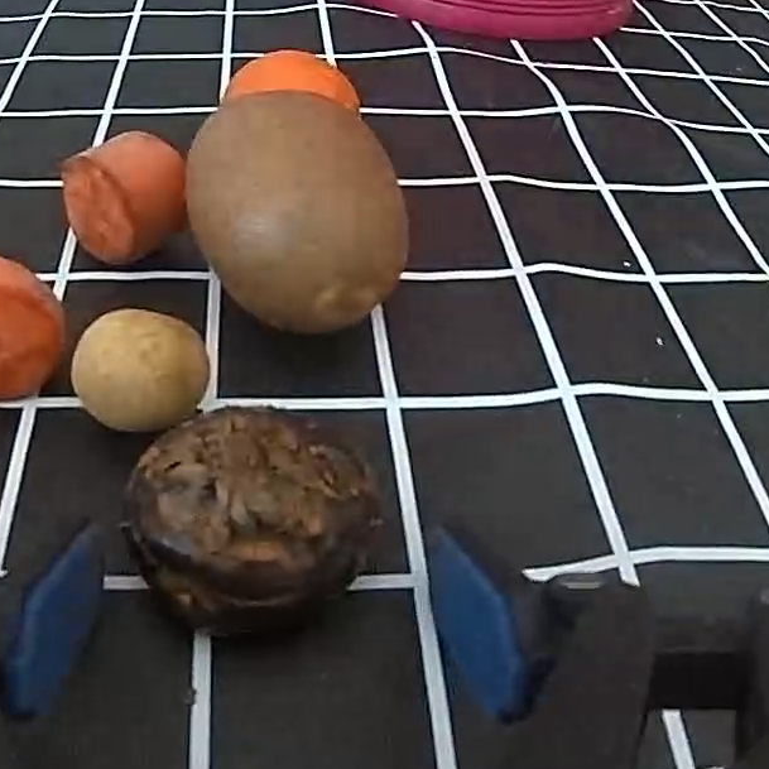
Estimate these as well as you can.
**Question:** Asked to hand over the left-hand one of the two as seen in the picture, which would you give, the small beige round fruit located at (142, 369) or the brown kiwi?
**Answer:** The small beige round fruit

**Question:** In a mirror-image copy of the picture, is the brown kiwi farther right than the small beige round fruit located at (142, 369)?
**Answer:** No

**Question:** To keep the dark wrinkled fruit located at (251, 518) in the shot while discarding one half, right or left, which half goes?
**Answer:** Right

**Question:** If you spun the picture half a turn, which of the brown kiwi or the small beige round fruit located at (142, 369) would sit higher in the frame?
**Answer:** The small beige round fruit

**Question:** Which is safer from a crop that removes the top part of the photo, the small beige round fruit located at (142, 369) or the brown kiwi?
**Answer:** The small beige round fruit

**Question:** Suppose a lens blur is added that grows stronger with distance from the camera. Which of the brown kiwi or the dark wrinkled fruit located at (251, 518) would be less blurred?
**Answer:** The dark wrinkled fruit

